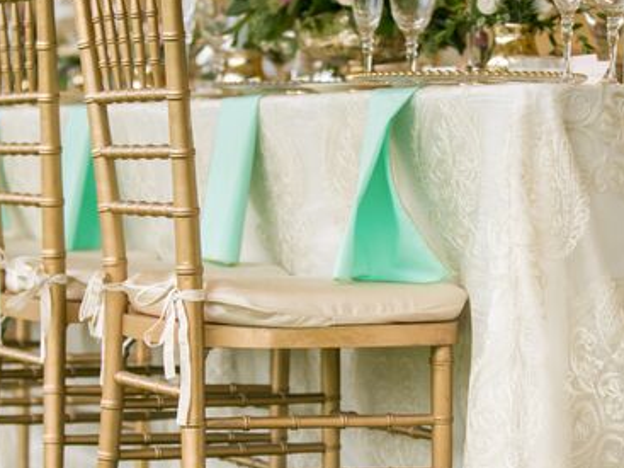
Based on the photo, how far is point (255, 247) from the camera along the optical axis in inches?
201

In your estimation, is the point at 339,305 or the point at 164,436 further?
the point at 164,436

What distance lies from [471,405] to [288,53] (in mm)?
2505

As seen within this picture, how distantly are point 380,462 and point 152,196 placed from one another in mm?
1059

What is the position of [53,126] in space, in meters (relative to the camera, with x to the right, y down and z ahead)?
(-0.43, -0.18, 4.72)

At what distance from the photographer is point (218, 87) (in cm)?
560

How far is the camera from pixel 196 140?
17.4ft

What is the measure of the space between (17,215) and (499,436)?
2901 millimetres

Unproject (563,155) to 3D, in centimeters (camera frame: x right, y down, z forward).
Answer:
(34, -11, 386)

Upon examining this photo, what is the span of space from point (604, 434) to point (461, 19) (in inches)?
71.7

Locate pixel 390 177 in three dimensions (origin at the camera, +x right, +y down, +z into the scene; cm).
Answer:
(12, -9, 436)

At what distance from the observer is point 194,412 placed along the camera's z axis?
4.07m

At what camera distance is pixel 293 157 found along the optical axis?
192 inches

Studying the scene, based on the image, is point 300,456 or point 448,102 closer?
point 448,102

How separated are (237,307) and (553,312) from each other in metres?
0.48

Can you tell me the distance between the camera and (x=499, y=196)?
13.0ft

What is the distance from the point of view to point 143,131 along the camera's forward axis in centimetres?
567

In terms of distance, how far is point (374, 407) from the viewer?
4.82 metres

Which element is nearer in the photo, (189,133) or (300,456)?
(189,133)

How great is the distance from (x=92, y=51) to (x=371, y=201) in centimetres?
49

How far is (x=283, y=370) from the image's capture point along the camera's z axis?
493cm
